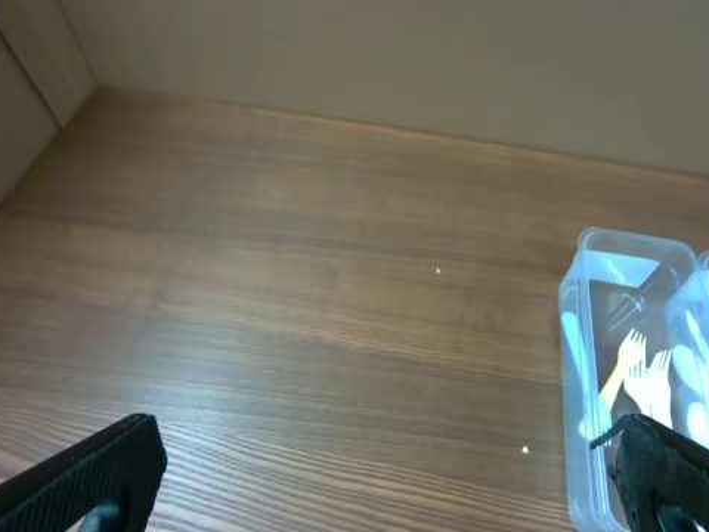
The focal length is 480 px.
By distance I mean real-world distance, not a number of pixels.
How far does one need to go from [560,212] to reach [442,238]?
177mm

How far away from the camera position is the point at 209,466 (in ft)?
1.628

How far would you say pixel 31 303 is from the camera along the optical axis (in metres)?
0.618

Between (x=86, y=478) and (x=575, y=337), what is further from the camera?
(x=575, y=337)

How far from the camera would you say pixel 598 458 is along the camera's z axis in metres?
0.417

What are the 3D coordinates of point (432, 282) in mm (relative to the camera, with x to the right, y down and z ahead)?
(99, 22, 602)

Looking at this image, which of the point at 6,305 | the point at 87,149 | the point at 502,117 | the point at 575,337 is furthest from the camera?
the point at 87,149

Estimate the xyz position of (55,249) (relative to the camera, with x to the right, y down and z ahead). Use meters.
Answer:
(-0.394, -0.022, 0.664)

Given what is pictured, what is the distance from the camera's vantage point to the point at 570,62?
1.993 feet

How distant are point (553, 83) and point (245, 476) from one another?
61.8 cm

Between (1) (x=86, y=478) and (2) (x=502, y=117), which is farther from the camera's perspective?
(2) (x=502, y=117)

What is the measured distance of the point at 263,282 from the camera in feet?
2.022

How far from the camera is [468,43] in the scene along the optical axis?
0.621 m

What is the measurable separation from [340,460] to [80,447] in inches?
17.53

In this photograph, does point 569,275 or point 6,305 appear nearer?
point 569,275

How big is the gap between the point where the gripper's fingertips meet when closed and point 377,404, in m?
0.441

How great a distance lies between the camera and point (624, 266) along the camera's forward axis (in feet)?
1.822

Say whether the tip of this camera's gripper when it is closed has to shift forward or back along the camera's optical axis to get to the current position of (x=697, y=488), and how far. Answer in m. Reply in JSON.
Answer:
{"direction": "back", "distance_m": 0.028}

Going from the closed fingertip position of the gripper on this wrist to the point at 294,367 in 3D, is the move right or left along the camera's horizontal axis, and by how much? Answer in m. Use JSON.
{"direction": "left", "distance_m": 0.073}

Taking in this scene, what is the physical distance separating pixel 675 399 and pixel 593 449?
159 mm

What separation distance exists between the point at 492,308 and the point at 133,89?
69.2 centimetres

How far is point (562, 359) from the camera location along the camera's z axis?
53.5 cm

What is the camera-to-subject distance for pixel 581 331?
0.476 metres

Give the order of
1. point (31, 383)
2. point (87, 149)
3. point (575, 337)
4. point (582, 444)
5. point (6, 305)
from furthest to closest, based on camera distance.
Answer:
point (87, 149) → point (6, 305) → point (31, 383) → point (575, 337) → point (582, 444)

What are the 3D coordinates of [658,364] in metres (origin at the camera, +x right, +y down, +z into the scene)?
(0.350, 0.114, 0.523)

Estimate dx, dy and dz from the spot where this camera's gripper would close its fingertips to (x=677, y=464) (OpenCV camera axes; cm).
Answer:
(4.5, -0.2, -2.3)

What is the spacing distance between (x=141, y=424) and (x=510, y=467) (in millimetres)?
467
